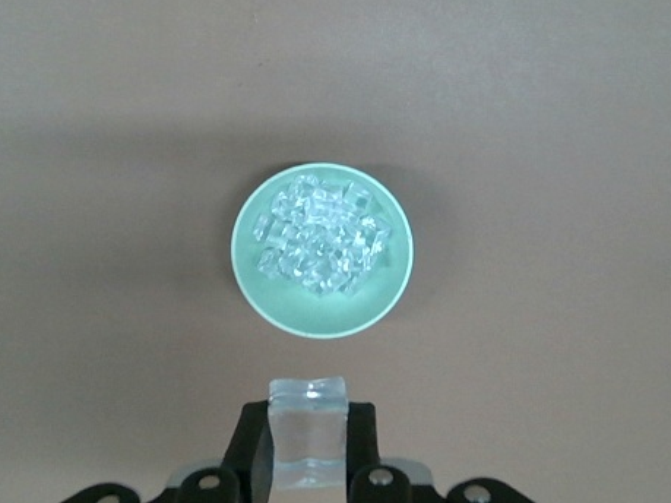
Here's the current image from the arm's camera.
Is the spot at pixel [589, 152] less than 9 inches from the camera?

no

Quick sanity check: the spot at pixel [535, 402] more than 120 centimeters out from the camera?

no

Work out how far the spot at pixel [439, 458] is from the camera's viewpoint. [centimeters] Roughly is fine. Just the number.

53

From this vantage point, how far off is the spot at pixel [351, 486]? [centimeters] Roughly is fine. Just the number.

12

